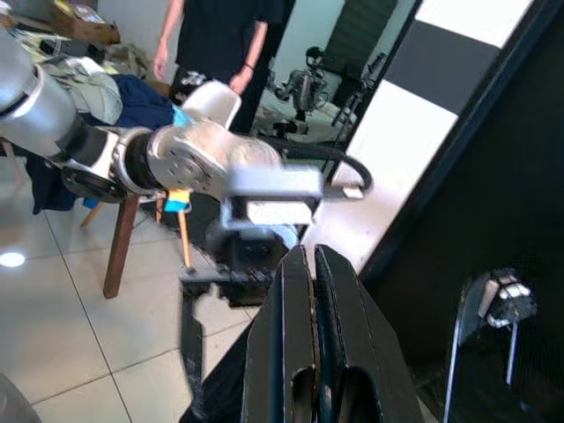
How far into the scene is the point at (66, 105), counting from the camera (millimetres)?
323 millimetres
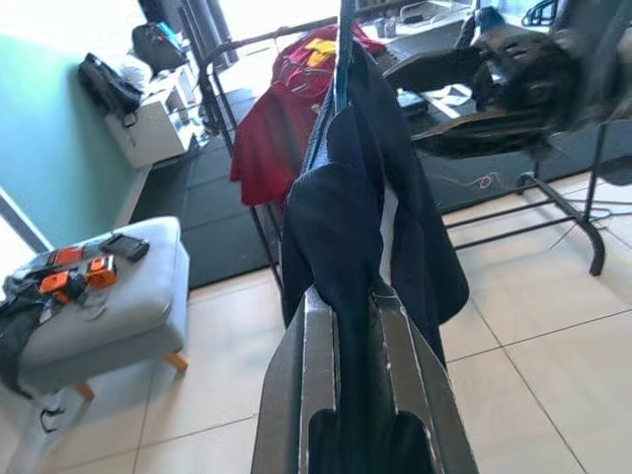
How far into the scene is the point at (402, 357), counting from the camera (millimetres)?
71 millimetres
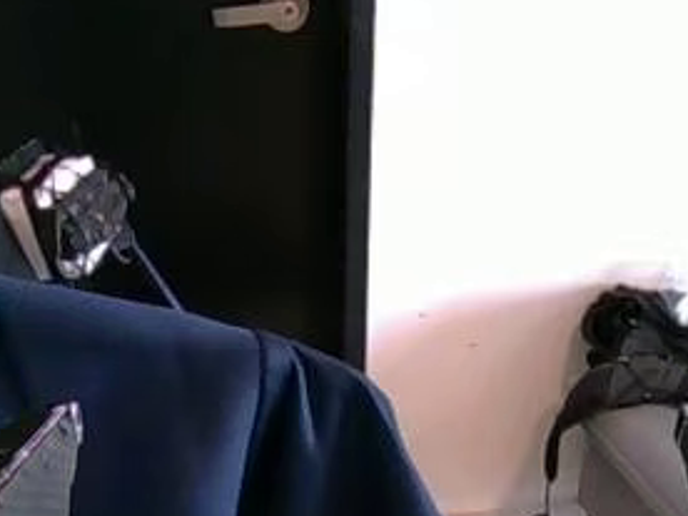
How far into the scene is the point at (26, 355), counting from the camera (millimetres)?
193 millimetres
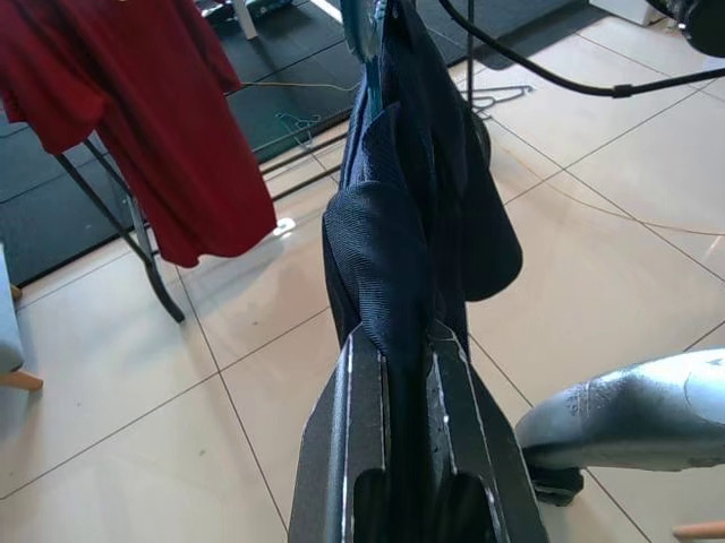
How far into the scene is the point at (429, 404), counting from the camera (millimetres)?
76 millimetres
